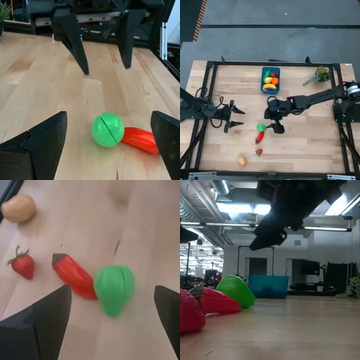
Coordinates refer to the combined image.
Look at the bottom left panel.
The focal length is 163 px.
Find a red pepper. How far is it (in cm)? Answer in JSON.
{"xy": [74, 275], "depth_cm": 21.3}
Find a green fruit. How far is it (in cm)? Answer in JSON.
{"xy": [114, 288], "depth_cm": 18.6}
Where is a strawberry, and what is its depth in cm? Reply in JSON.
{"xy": [23, 265], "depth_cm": 23.2}
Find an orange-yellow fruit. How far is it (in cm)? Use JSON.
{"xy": [19, 208], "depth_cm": 27.1}
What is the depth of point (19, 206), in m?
0.271
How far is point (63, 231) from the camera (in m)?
0.275
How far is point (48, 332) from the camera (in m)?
0.077
